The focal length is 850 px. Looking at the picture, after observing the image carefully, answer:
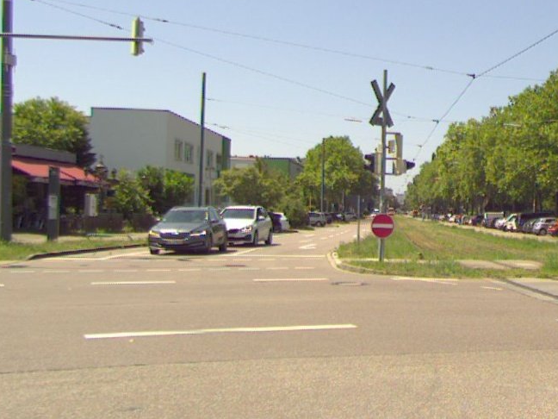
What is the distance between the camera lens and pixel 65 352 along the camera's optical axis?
837 centimetres

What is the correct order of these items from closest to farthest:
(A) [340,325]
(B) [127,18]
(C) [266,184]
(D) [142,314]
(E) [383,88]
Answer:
(A) [340,325], (D) [142,314], (B) [127,18], (E) [383,88], (C) [266,184]

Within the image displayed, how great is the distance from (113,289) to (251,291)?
2.17 m

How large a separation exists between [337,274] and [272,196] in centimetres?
5882

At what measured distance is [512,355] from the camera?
8.15 m

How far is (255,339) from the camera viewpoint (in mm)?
9071

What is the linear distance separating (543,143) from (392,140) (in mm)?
53042

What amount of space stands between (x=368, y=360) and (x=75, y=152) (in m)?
46.3

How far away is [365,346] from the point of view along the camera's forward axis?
28.9 ft

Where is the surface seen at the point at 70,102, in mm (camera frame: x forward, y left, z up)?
(54075, 12063, 6159)

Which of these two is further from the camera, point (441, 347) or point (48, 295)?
point (48, 295)

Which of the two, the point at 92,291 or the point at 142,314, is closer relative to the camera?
the point at 142,314

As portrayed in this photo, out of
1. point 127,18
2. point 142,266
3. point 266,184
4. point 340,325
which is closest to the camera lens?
point 340,325

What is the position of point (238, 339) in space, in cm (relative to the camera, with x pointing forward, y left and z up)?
(908, 39, -130)

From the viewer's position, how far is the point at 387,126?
23763mm

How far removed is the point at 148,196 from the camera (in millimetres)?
61748

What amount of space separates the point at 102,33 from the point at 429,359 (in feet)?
52.7

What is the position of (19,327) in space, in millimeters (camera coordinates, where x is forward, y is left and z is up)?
(10121, 2784, -1251)

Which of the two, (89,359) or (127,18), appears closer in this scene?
(89,359)

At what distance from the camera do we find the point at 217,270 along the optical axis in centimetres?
1821

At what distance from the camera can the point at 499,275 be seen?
18.1m

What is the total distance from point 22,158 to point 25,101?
912 centimetres

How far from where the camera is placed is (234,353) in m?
8.29
